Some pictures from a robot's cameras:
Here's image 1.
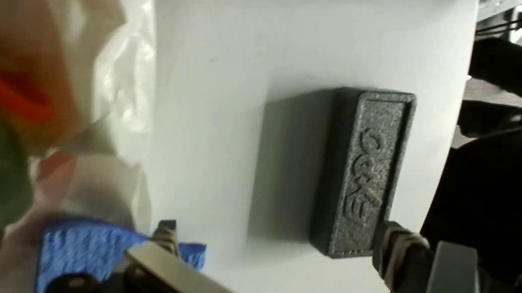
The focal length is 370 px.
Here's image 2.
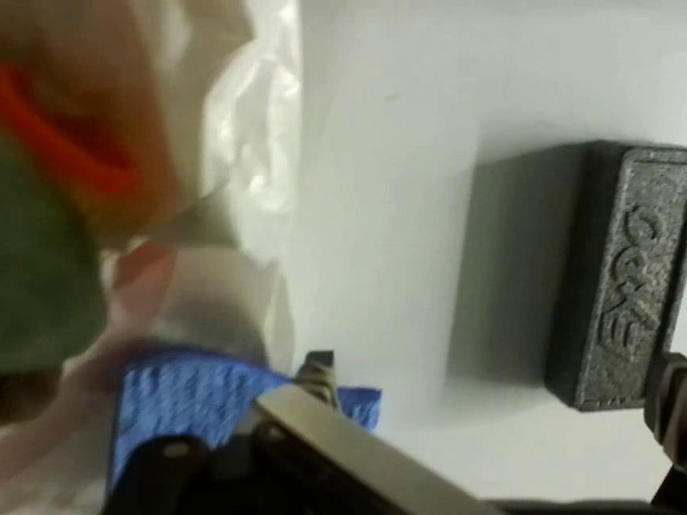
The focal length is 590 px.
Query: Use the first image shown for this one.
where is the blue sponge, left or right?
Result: left
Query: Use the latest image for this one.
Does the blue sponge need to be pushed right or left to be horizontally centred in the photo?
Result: right
